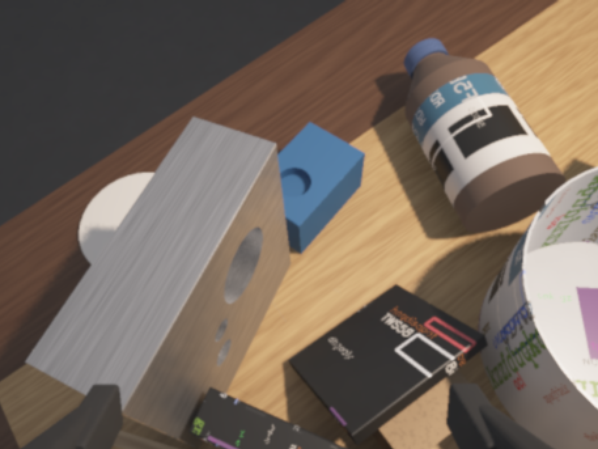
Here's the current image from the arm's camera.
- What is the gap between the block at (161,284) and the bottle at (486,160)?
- 10.8 cm
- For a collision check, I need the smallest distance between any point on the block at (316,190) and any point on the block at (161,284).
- 1.0 cm
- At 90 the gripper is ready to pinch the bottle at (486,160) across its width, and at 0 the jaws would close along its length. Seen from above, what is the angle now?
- 75 degrees
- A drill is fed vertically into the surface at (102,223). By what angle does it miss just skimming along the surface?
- 90 degrees
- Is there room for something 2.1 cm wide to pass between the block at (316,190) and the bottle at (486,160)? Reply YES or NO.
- YES
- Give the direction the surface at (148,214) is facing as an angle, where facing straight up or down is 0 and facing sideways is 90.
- 0 degrees
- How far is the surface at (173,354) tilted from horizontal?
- 90 degrees
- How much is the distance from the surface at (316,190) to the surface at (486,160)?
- 10.2 cm
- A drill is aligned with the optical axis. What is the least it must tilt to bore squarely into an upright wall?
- 60 degrees
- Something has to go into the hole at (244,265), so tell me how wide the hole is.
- 4.0 cm
